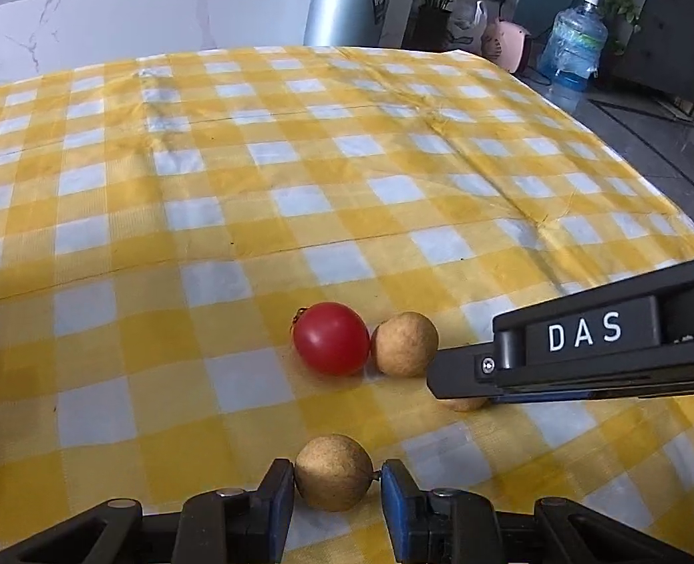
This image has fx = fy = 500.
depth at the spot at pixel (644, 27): 2.10 meters
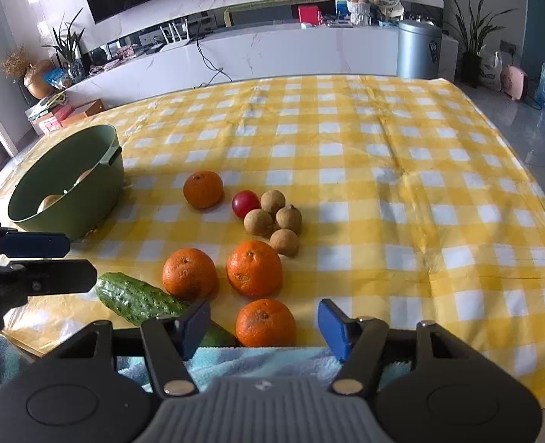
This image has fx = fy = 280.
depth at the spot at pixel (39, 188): 0.35 meters
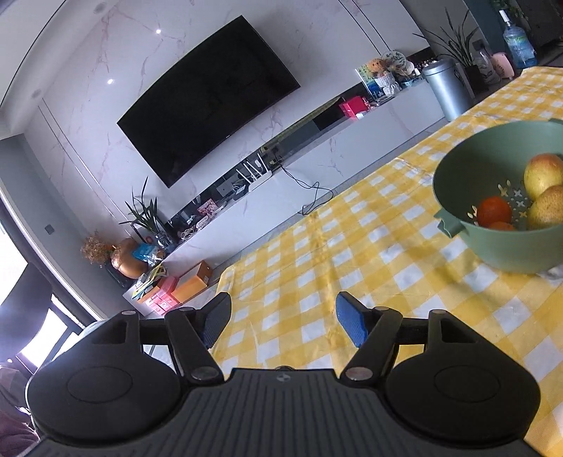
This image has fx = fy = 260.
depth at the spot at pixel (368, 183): 0.52 meters
